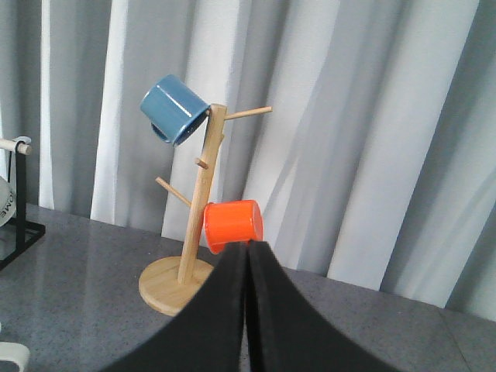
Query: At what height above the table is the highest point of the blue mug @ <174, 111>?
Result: 29.9 centimeters
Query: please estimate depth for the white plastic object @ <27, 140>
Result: 54.1 centimeters
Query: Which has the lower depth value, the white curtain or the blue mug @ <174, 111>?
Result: The blue mug
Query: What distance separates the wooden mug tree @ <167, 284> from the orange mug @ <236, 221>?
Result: 15.5 centimeters
